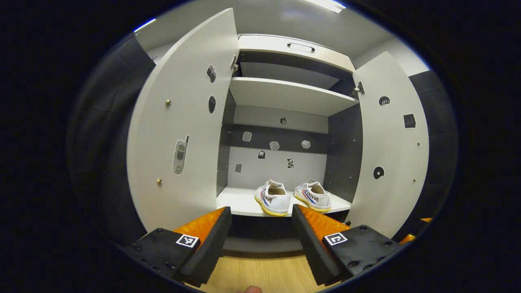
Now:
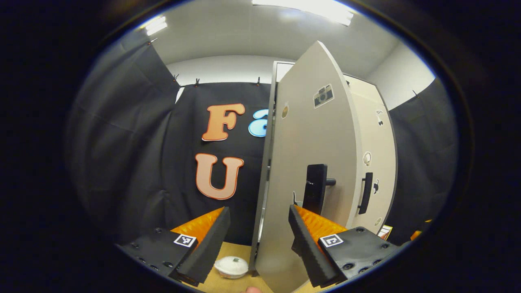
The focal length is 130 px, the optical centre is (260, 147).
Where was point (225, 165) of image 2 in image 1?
hidden
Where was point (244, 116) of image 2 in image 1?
hidden
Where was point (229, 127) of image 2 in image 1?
hidden
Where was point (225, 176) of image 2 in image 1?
hidden
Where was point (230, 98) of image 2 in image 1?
hidden
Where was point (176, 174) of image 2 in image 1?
hidden
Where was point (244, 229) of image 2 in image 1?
hidden
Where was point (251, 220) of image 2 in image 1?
hidden
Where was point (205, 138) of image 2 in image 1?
hidden
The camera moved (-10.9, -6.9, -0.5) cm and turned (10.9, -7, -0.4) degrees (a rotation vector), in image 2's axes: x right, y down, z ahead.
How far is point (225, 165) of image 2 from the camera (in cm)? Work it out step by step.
Same point in image 1: hidden, so can't triangulate
Depth ≈ 80.5 cm
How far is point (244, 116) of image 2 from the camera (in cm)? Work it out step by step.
Same point in image 1: hidden, so can't triangulate
Depth ≈ 89.9 cm
